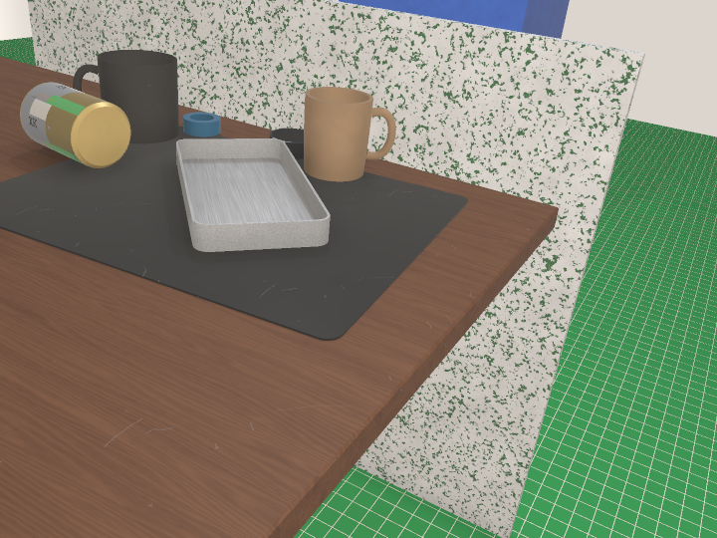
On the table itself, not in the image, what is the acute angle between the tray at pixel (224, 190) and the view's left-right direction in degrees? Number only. 73
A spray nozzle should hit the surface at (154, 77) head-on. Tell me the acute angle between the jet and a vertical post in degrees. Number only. 90
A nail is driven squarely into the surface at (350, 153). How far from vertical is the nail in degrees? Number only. 87
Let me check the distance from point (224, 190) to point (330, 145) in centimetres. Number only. 13.1
